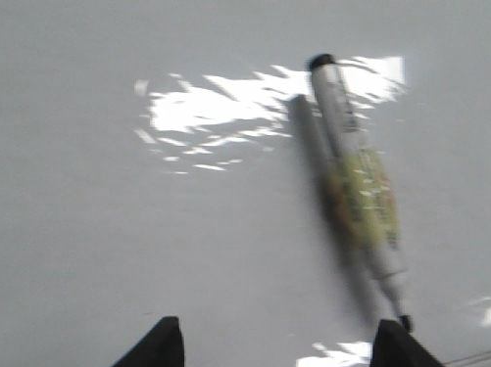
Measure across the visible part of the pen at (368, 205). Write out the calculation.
Actual size ~ 13.1 cm
Opposite edges: (319, 55), (410, 330)
Apparent size = sqrt((410 - 319)**2 + (330 - 55)**2) = 290 px
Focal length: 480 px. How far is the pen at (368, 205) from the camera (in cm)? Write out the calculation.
Distance from the camera = focal length * actual size / apparent size = 480 * 13.1 / 290 = 21.7 cm
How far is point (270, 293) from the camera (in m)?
0.21
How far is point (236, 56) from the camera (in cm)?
23.7
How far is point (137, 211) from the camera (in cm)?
21.0
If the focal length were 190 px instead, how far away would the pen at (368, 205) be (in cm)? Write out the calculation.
Distance from the camera = focal length * actual size / apparent size = 190 * 13.1 / 290 = 8.6 cm
